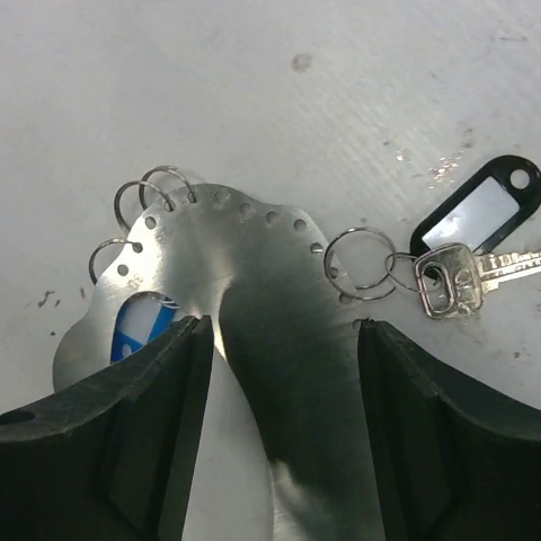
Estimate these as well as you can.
Q: Approach-axis distance from fingertips to the blue tag at (140, 322), please.
A: 1.6 cm
Q: How far must the fingertips go to be at the silver key at (484, 268)?
A: 6.8 cm
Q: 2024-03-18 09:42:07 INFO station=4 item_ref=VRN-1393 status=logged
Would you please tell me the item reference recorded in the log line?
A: It is VRN-1393.
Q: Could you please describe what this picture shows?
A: A flat metal piece with holes and rings along its edge lies on a pale, marked surface, with tags and a key nearby and two dark gripper fingers in the foreground.
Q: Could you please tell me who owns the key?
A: I'm sorry, but the photo can't show who owns it.
Q: Which one's closer to the fingers, the black tag at (478, 211) or the flat silver metal plate at (253, 242)?
A: the flat silver metal plate
